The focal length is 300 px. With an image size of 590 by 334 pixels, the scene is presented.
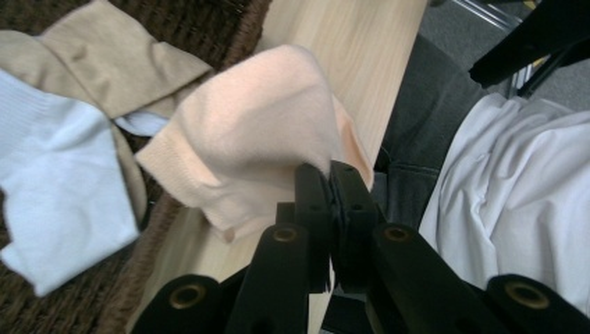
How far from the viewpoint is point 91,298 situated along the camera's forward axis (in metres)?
0.231

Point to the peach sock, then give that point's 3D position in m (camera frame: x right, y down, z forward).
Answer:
(258, 131), at (-0.013, -0.013, 0.110)

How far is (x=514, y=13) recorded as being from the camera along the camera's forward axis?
48.89 inches

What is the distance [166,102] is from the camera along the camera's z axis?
24.1 centimetres

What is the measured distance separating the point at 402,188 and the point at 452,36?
102.3 centimetres

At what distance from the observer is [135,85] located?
0.232 meters

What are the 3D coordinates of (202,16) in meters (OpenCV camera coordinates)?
(-0.084, -0.136, 0.270)

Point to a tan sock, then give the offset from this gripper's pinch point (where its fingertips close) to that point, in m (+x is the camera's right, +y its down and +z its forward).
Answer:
(112,56), offset (-0.150, -0.092, 0.116)

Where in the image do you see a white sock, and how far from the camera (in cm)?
(63, 181), 21.8 cm

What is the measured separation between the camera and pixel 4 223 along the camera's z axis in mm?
221

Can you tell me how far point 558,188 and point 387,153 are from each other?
197mm

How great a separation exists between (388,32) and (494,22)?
1.207 metres

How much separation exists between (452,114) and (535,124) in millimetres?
93

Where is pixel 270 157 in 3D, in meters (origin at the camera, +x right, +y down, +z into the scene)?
(-0.009, -0.004, 0.115)

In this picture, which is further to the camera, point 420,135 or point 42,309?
point 420,135

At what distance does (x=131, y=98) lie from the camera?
23.3cm

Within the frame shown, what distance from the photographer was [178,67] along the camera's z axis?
240 mm

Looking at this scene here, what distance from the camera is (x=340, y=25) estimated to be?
12.50 inches

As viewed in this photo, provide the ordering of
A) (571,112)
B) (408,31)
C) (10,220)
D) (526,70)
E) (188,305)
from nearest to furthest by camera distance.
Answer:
(188,305), (10,220), (408,31), (571,112), (526,70)

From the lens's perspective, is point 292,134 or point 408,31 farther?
point 408,31
